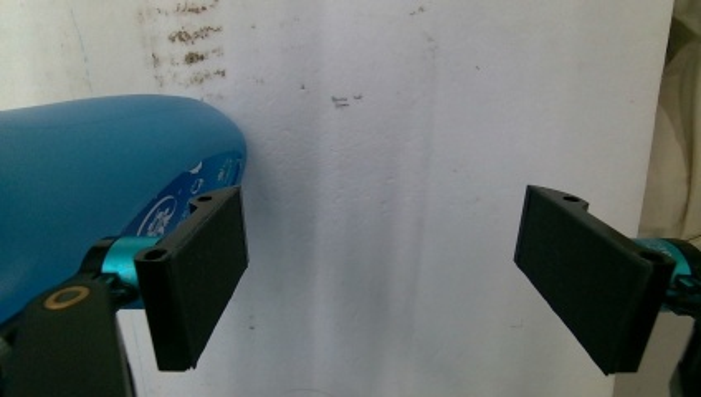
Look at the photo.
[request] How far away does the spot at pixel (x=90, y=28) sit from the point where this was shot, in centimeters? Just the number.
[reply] 18.6
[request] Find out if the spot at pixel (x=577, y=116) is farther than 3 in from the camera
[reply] Yes
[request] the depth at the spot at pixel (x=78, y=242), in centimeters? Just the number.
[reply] 8.2
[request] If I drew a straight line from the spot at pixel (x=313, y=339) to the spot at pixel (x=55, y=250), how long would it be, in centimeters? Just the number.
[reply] 16.6
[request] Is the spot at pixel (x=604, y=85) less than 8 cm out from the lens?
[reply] No
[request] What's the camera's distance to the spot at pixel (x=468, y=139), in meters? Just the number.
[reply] 0.191
